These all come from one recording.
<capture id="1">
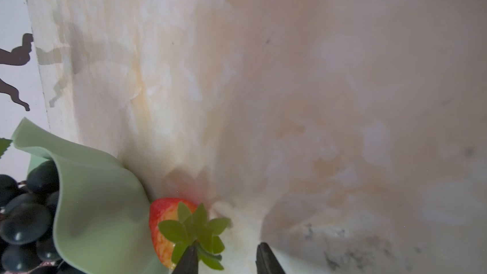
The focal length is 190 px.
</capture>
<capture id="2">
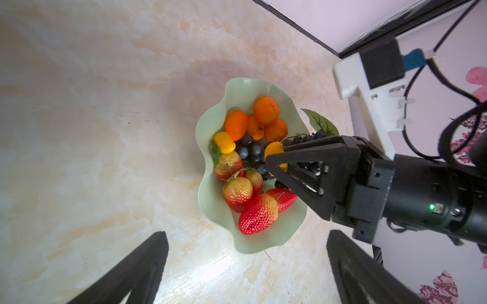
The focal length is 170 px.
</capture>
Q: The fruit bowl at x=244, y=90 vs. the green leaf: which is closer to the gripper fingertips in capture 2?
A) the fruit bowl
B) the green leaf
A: A)
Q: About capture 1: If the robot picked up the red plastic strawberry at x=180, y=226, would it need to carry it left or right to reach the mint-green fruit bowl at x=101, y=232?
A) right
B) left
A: B)
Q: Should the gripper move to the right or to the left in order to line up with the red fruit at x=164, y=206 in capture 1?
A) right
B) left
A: B)
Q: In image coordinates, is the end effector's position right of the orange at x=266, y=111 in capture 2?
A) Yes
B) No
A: B)
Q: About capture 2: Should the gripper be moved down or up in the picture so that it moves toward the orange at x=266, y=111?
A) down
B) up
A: B)
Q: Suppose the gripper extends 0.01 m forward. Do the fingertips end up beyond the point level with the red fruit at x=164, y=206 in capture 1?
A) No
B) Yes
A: A)
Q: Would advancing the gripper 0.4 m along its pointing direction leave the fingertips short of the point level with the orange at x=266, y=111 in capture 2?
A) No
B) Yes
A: A)
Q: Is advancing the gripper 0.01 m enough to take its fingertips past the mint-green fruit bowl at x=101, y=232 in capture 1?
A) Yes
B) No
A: B)
